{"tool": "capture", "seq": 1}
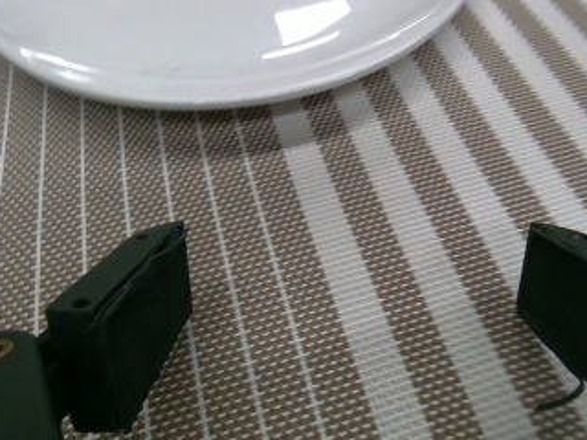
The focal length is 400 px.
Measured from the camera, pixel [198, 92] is 4.7 inches away.
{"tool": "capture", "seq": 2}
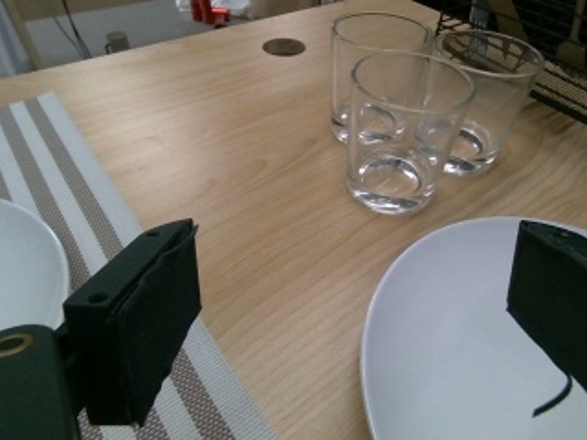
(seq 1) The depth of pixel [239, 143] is 5.2 inches.
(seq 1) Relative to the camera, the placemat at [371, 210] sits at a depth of 4.6 inches.
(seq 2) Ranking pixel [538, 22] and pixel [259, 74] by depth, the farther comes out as pixel [259, 74].
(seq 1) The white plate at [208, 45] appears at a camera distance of 6.0 inches.
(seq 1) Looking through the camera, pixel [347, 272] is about 4.2 inches away.
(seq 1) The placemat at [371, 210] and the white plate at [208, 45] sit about 3.6 inches from each other.
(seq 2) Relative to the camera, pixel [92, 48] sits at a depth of 75.2 inches.
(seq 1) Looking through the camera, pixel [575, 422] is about 3.4 inches away.
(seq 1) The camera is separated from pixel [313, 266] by 4.3 inches.
